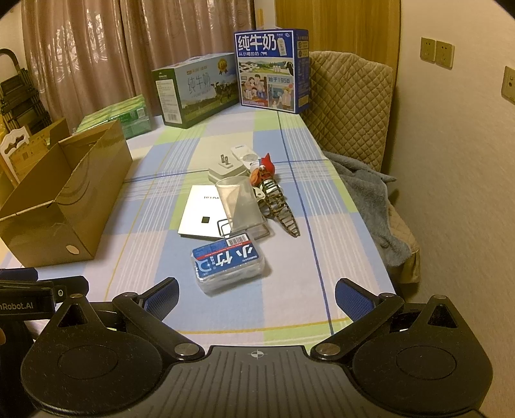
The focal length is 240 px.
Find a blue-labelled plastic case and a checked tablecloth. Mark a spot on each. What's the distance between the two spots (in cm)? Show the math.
Blue-labelled plastic case: at (227, 263), depth ≈ 28.2 cm
Checked tablecloth: at (289, 289), depth ≈ 28.4 cm
Gap in the image plane ≈ 8.2 cm
Depth gap = 28.4 - 28.2 = 0.2 cm
Total distance = √(gap in the image plane² + depth gap²) = √(8.2² + 0.2²) = 8.2 cm
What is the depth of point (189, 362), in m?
0.052
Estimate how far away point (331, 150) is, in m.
0.884
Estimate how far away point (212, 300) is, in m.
0.280
